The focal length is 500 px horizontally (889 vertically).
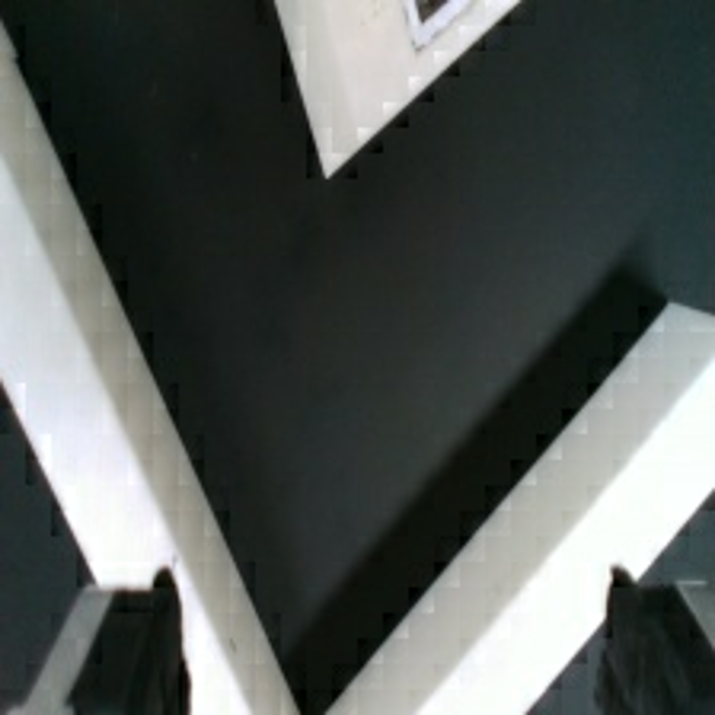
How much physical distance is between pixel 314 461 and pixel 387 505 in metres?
0.03

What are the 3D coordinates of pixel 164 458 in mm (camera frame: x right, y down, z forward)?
(-58, 18, 149)

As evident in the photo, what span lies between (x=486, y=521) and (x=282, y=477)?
7.1 cm

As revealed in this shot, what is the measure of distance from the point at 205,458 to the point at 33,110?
0.08 m

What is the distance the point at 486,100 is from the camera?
0.535ft

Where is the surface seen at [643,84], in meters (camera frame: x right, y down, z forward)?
(0.093, -0.050, 0.168)

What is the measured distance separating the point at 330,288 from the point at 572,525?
0.276 feet

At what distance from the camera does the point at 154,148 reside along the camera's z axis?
0.504 feet

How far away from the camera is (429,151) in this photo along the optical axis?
0.16 m

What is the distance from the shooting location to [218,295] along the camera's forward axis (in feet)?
0.52

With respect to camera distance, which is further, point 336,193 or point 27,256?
point 336,193

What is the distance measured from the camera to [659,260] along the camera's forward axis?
17.4 cm

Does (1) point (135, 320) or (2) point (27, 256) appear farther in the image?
(1) point (135, 320)

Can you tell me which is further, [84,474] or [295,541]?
[295,541]

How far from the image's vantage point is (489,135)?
16.4cm

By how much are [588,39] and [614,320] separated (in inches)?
2.11

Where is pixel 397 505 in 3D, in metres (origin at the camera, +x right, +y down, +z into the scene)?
(0.012, 0.030, 0.173)

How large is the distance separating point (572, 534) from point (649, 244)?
6.8 cm

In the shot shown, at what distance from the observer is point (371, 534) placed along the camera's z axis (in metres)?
0.17

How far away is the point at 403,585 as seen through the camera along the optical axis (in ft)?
0.57

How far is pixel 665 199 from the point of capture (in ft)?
0.56
